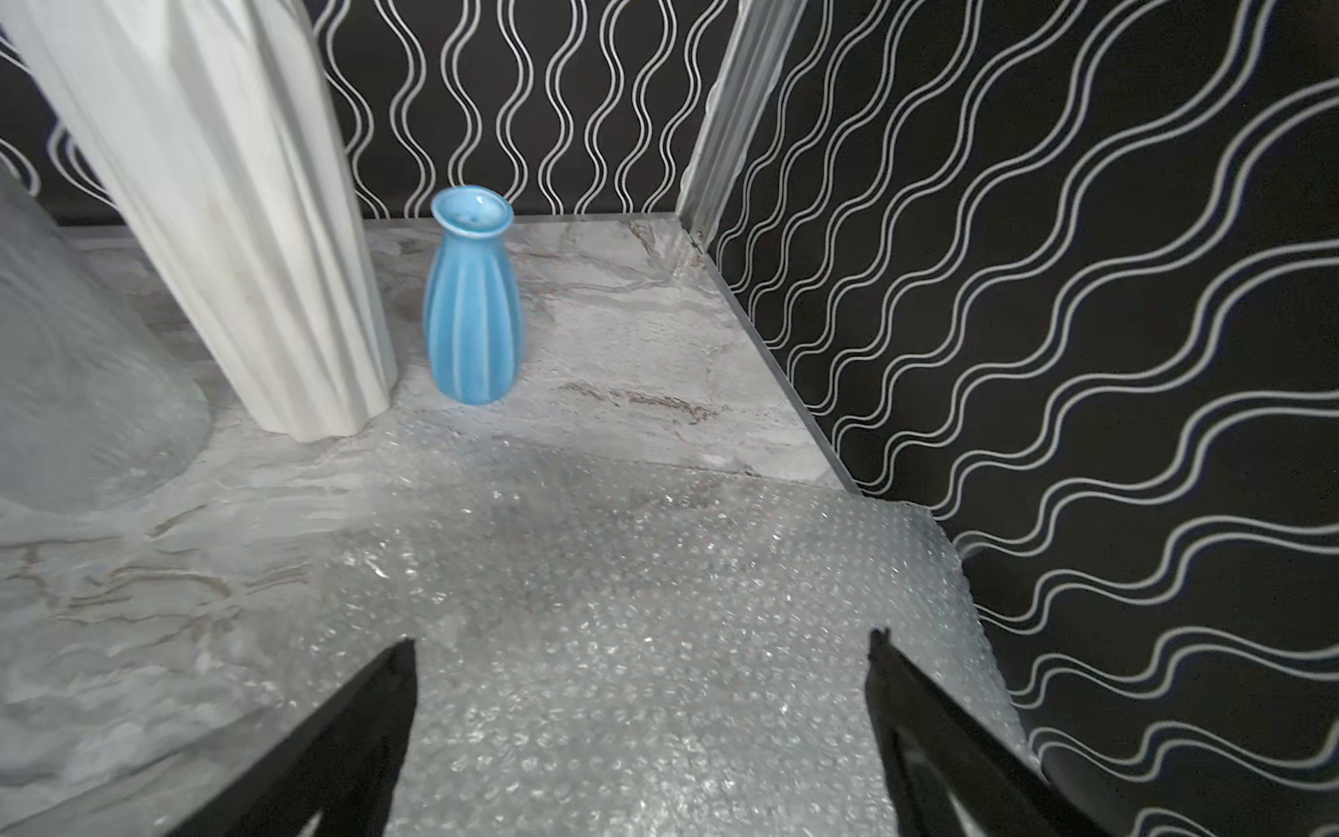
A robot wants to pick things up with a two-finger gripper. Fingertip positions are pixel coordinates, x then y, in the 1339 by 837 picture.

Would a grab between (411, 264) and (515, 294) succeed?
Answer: No

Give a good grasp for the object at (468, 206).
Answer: [[429, 221], [524, 303]]

